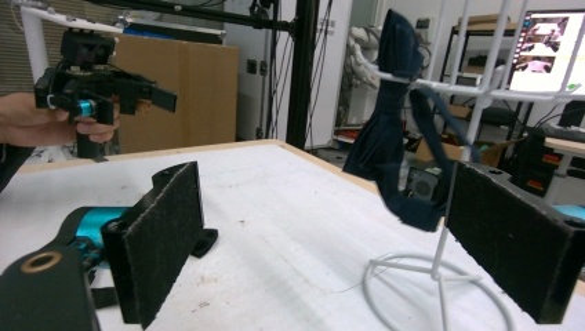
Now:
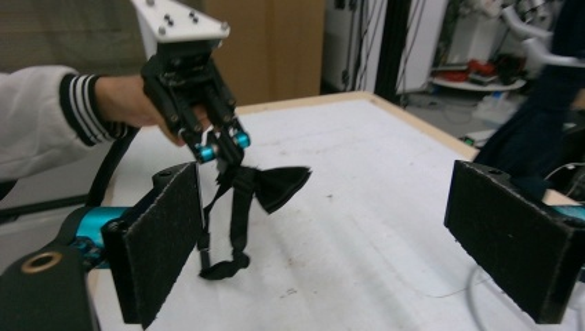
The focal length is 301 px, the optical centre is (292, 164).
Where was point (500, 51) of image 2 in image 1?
hidden
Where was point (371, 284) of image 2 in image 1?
[281, 289]
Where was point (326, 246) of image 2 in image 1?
[238, 262]
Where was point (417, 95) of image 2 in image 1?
[325, 151]
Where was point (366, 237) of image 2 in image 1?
[276, 252]
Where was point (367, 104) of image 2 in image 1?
[277, 147]
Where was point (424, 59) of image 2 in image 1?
[327, 119]
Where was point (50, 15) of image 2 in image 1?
out of view
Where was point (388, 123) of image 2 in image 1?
[295, 162]
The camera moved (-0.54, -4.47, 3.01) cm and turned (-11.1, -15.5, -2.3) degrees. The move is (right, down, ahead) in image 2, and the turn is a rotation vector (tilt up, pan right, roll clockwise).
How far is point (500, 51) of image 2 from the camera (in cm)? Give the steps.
In image 1: hidden, so can't triangulate
Depth ≈ 289.8 cm
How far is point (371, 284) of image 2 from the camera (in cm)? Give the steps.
In image 1: (281, 289)
Lens distortion: small
Corrected for the turn = (281, 289) rotated by (11.1, 15.5, 2.3) degrees = (358, 228)
Shift in y = 228 - 284 = -56 px
Pixels from centre = 228 - 164 = 64 px
Depth = (focal length · move down - pixels from centre · move ahead) / shift = (301 · (-4.47) - 64 · 3.01) / (-56) = (-1345.47 - 192.64) / (-56) = -1538.11 / (-56) = 27.5 cm
